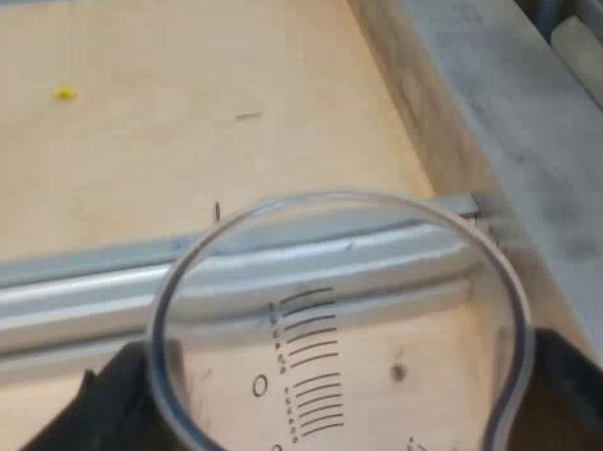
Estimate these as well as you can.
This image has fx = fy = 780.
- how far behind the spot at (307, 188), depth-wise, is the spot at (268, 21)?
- About 11.1 cm further away.
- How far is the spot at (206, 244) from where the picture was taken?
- Roughly 12.0 cm from the viewpoint.
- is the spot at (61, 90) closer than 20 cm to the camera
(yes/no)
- No.
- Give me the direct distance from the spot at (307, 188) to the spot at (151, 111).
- ~9.5 cm
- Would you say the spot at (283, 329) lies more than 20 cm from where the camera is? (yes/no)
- No.
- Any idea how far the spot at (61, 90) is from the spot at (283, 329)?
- Close to 29.0 cm.
